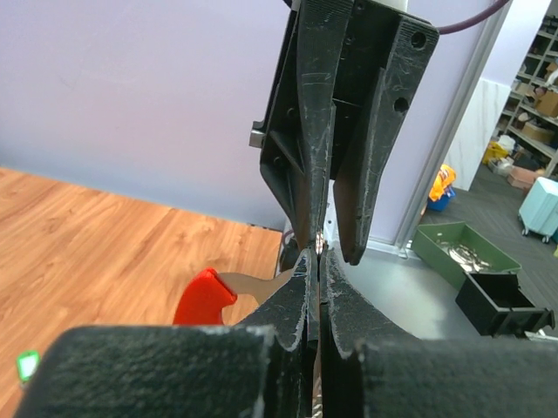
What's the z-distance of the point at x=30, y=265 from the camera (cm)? Roughly 65.6 centimetres from the viewpoint.
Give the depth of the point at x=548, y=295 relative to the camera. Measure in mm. Looks like 2445 millimetres.
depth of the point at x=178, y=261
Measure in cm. Approximately 73.5 centimetres.
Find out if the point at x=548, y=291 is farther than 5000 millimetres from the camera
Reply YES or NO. NO
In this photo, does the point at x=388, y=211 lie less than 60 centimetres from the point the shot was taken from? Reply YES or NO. NO
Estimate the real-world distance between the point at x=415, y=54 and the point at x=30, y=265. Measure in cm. It's about 69.0 centimetres.
